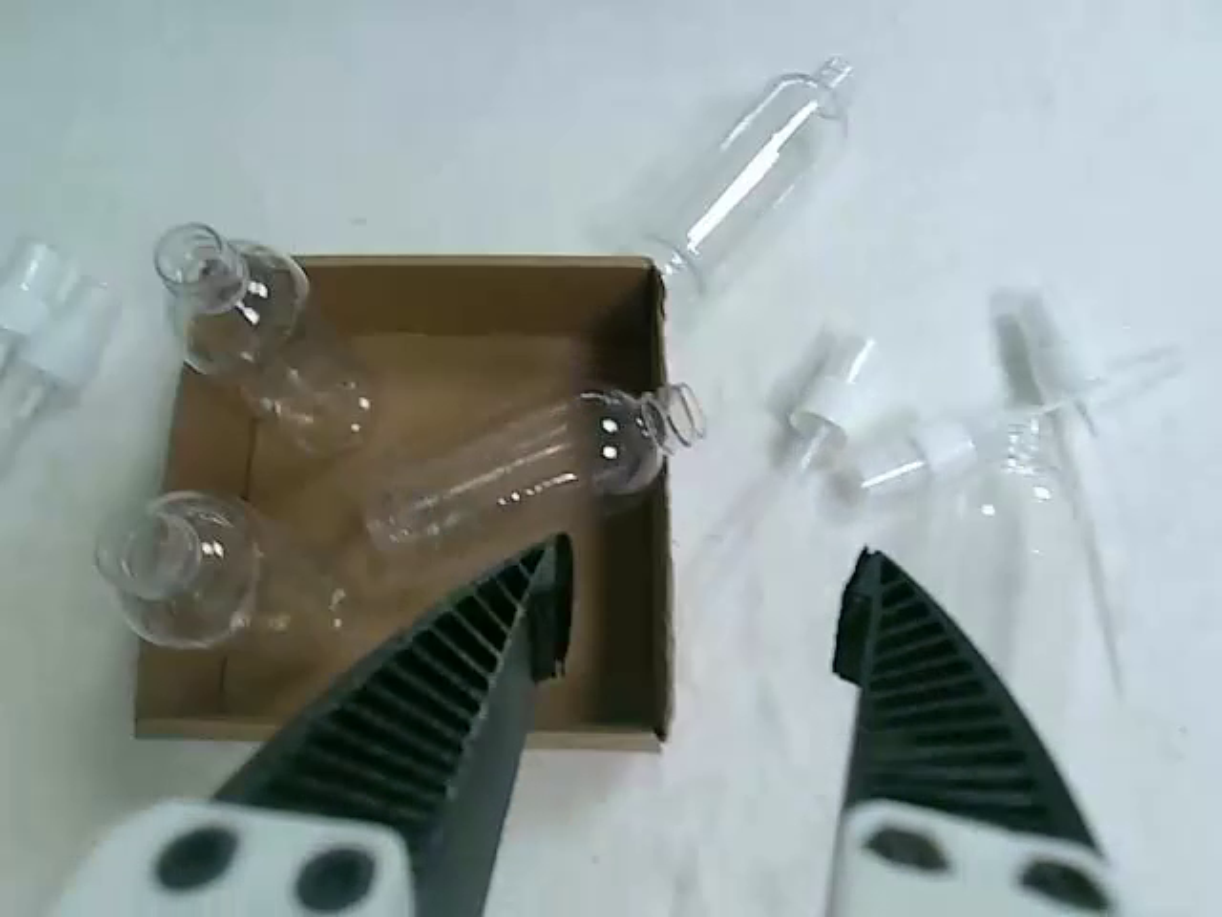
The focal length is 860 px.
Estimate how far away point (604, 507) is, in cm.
32.0
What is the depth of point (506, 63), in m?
0.390
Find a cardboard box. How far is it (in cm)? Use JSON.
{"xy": [468, 342], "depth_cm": 34.1}
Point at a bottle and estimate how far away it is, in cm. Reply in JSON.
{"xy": [249, 323], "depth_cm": 26.5}
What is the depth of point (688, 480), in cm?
32.4
